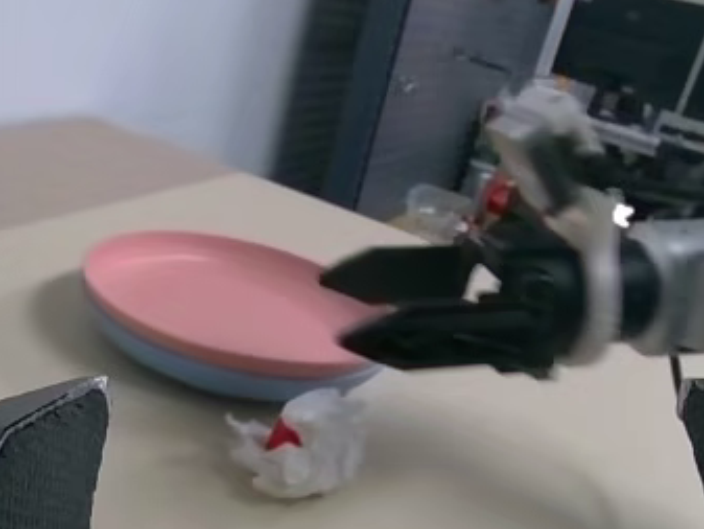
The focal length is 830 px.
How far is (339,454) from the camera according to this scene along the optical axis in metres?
0.374

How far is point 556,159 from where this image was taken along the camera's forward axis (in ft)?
1.156

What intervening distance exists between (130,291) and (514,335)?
25.3 centimetres

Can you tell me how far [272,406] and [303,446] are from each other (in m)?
0.075

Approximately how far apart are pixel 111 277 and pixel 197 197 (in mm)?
272

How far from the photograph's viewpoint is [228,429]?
40.9 centimetres

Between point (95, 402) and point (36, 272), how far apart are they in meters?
0.458

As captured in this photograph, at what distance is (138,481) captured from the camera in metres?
0.351

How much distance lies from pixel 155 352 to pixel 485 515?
0.182m

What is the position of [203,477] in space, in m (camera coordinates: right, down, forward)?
(-0.067, 0.097, 0.367)

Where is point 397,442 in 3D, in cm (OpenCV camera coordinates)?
(2.4, 9.5, 43.9)

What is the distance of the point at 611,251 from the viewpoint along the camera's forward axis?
0.355m

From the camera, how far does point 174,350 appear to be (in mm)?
410

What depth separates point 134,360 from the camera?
447 millimetres

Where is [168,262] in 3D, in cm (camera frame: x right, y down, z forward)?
(-12.4, -0.1, 55.6)

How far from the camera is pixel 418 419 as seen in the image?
47.0 centimetres

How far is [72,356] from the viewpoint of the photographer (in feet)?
1.429

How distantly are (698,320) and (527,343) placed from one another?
78 mm
